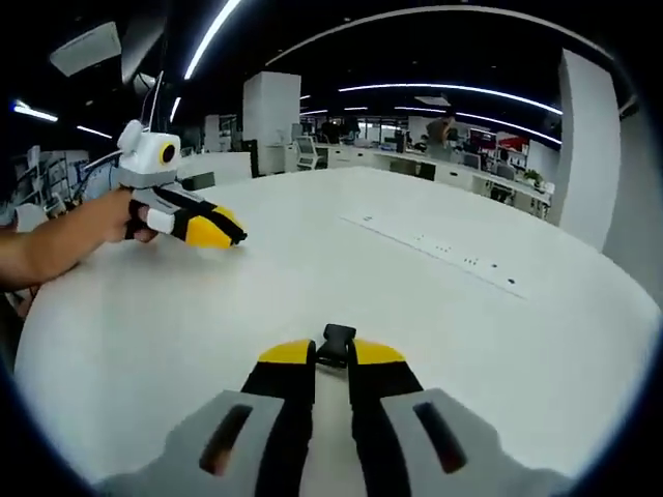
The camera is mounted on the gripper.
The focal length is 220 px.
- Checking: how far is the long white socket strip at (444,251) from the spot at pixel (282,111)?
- about 488.2 centimetres
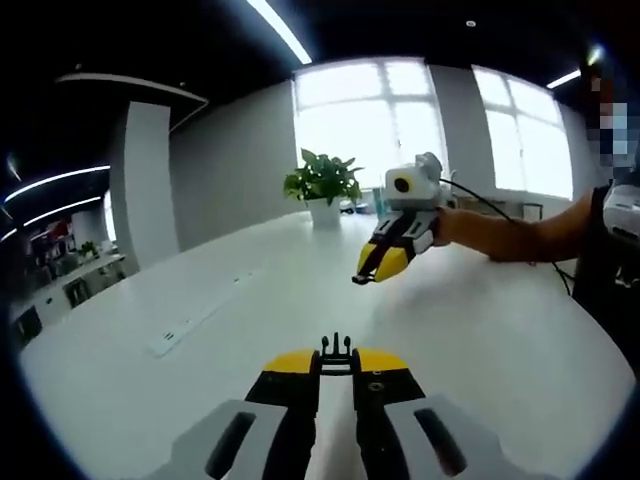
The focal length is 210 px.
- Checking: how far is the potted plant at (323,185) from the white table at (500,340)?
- about 80.2 centimetres
